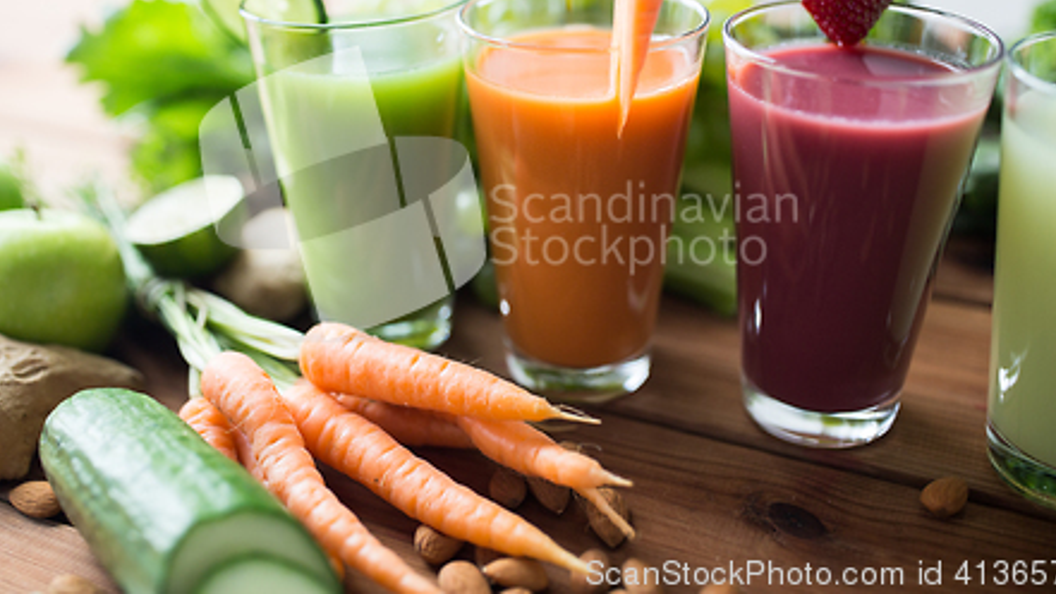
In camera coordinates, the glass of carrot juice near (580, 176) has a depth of 18.6 in.
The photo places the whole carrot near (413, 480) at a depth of 17.5 in.
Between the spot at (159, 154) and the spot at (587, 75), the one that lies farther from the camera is the spot at (159, 154).
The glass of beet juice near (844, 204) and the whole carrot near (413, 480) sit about 6.4 in from each other.
